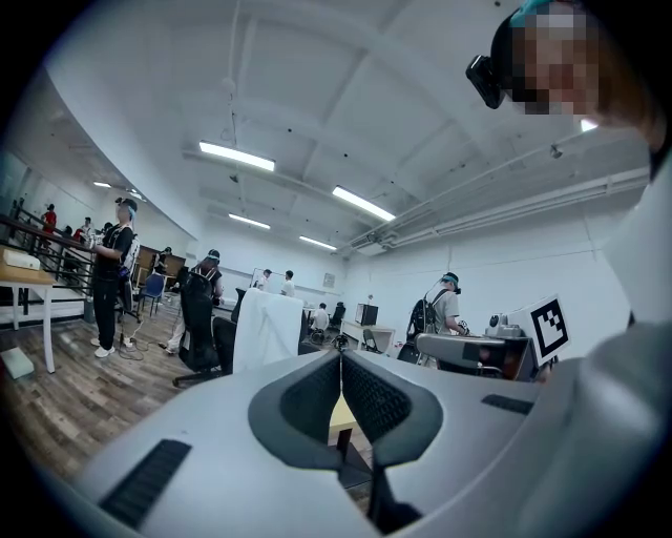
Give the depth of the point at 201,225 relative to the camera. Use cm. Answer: 472.5 centimeters.
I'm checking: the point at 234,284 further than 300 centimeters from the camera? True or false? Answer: True.
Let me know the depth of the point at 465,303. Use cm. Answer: 254.2 centimeters.
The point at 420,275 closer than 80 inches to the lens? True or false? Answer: False.
